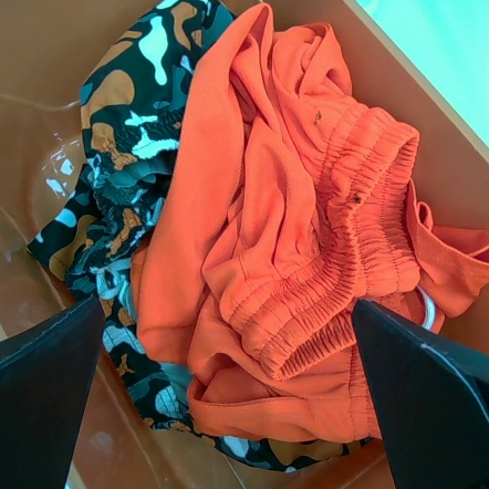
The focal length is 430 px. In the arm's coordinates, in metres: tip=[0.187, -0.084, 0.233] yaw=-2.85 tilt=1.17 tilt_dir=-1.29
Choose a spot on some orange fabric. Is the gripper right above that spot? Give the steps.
Orange fabric: pixel (294, 218)
Spot straight below the gripper: (224, 344)
Error right in the image: about 0.040 m
Error up in the image: about 0.073 m
Image right, in the arm's axes = (cos(yaw), sin(yaw)) = (cos(-2.85), sin(-2.85)) = (-0.958, -0.287)
Image up, in the arm's axes = (-sin(yaw), cos(yaw)) = (0.287, -0.958)
Move = error right * image right + error up * image up = 0.040 * (-0.958, -0.287) + 0.073 * (0.287, -0.958) = (-0.017, -0.081) m
New position = tip + move = (0.187, -0.084) + (-0.017, -0.081) = (0.170, -0.165) m
Distance to move = sqrt((-0.017)^2 + (-0.081)^2) = 0.083 m
Lined up (within 0.02 m)? 0.083 >= 0.02, so no
